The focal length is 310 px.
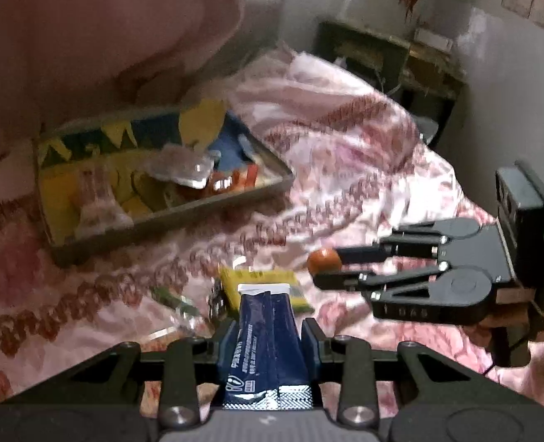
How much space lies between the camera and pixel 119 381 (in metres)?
0.066

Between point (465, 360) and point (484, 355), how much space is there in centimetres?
4.7

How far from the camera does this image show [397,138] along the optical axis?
65.5 centimetres

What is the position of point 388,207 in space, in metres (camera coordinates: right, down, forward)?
(0.215, -0.028, 0.541)

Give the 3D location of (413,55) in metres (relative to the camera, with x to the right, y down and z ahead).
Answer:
(0.564, -0.680, 1.016)

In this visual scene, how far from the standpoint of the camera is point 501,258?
0.583 feet

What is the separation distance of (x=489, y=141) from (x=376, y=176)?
4.917 feet

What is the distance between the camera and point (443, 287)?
0.183 metres

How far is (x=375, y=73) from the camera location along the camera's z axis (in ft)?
3.112

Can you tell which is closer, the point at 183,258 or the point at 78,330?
the point at 78,330

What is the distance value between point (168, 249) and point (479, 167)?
6.230 feet

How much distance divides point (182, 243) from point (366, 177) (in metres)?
0.366

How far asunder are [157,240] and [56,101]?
1.629ft

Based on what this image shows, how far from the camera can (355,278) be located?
237 millimetres

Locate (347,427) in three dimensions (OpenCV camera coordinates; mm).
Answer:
(16, 43, 53)

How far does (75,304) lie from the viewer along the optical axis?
0.821 feet

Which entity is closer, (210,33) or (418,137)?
(210,33)

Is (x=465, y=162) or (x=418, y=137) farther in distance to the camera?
(x=465, y=162)

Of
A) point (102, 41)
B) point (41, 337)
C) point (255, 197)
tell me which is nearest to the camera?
point (41, 337)

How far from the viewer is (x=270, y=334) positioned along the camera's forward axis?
126 millimetres

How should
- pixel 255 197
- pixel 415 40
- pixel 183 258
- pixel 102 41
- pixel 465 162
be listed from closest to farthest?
pixel 183 258 < pixel 255 197 < pixel 102 41 < pixel 415 40 < pixel 465 162

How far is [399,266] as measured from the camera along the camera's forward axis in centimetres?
39.8

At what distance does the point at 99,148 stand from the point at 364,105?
0.550 metres
